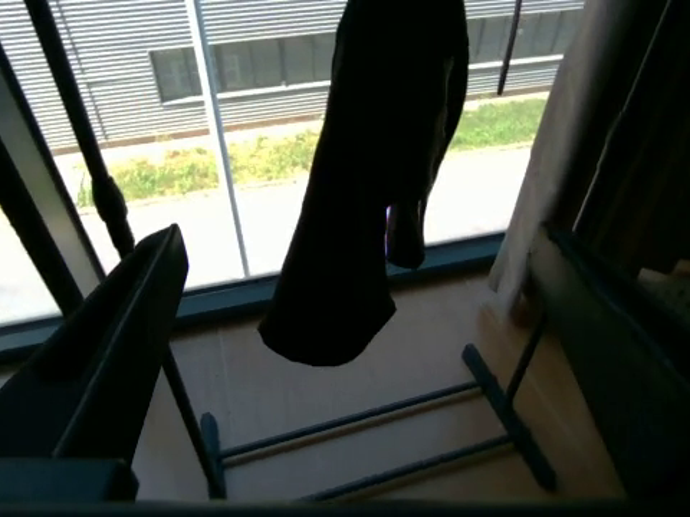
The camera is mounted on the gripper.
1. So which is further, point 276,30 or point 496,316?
point 496,316
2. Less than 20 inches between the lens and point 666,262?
no
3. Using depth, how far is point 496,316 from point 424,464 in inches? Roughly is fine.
20 inches
